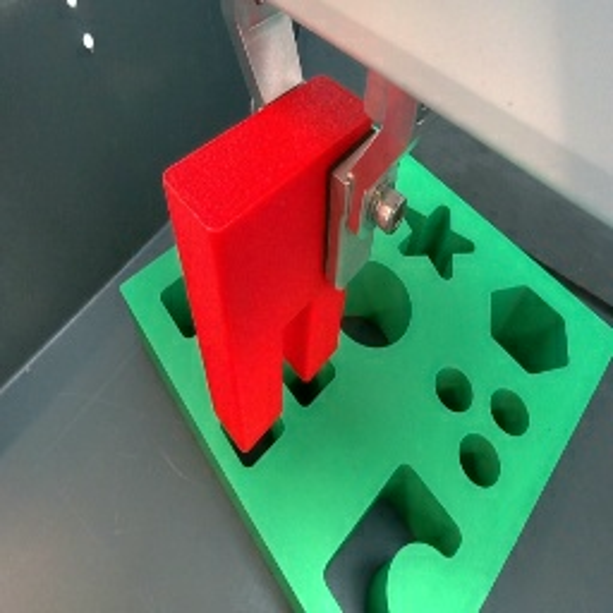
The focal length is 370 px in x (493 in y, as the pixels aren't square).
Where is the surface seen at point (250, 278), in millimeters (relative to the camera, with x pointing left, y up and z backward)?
(15, 6, -115)

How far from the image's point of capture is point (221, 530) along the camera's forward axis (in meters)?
0.22

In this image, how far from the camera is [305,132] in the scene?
115mm

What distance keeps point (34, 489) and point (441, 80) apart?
0.882ft

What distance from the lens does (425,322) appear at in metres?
0.23

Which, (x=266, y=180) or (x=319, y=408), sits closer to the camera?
(x=266, y=180)

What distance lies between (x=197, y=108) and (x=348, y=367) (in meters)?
0.23

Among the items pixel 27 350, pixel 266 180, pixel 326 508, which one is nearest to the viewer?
pixel 266 180

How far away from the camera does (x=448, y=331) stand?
23.2 cm

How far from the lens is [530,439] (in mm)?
203

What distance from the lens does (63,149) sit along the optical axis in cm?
25.0

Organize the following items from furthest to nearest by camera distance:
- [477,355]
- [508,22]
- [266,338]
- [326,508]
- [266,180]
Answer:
1. [477,355]
2. [326,508]
3. [266,338]
4. [266,180]
5. [508,22]

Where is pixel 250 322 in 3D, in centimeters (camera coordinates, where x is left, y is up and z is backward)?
(1.7, -0.4, -12.6)

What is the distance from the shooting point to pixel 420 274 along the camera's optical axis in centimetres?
25.1

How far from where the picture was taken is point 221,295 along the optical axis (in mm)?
111

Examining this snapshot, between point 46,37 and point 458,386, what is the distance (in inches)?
11.79

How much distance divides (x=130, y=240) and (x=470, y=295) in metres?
0.26

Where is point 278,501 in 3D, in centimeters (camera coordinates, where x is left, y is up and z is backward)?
(1.0, -7.2, -18.2)

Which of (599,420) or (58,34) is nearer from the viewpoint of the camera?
(58,34)

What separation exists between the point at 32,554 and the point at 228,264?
203mm

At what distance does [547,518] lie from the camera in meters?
0.23

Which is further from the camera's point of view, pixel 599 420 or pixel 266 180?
pixel 599 420

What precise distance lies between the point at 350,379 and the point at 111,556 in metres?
0.16
